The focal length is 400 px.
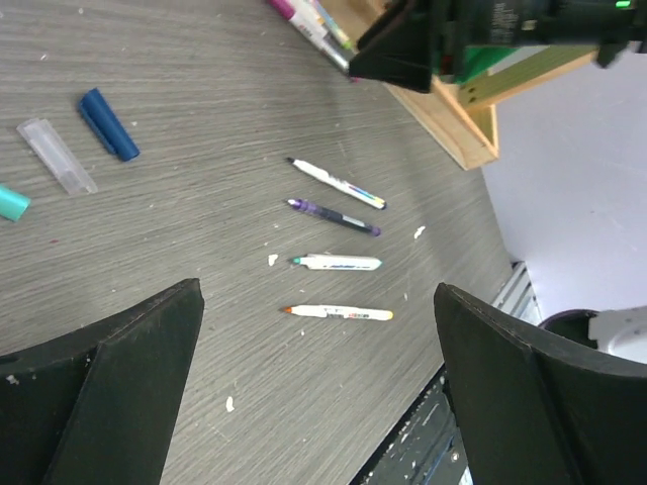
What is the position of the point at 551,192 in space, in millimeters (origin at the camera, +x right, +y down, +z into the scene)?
(401, -91, 692)

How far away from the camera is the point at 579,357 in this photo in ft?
0.257

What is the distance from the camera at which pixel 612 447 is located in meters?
0.061

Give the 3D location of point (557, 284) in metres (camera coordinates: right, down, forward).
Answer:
(0.440, 0.075, 0.739)

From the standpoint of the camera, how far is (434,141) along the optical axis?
56.2 cm

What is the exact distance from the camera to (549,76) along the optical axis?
55.5cm

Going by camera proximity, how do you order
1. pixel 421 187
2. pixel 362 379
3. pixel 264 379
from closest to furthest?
pixel 264 379 < pixel 362 379 < pixel 421 187

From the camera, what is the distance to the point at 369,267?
1.250ft

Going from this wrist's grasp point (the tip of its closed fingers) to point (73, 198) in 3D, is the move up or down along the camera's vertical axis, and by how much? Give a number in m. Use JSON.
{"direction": "up", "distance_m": 0.042}

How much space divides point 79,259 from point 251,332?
0.118 m

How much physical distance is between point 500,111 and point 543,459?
0.728m

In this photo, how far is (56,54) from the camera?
0.219 m

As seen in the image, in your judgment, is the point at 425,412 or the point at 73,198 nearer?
the point at 73,198

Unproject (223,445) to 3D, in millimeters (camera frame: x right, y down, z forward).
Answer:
(-62, 126, 246)

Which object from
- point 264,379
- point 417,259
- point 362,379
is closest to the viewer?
point 264,379

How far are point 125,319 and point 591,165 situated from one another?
0.747 meters

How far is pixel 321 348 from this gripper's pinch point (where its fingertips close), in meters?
0.187

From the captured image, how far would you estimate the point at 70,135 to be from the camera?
0.710ft

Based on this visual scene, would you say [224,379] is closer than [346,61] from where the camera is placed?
Yes

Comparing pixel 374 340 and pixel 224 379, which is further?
pixel 374 340

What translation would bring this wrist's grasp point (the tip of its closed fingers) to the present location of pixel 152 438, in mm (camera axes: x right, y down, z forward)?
(-44, 35, -44)

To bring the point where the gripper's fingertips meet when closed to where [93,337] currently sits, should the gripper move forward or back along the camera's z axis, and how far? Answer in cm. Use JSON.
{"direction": "back", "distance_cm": 6.1}

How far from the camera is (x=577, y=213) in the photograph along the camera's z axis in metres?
0.680

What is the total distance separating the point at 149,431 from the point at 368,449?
28.3 centimetres

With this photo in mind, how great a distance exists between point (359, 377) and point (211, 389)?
147 millimetres

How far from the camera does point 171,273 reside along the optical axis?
0.243m

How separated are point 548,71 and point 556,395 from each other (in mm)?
613
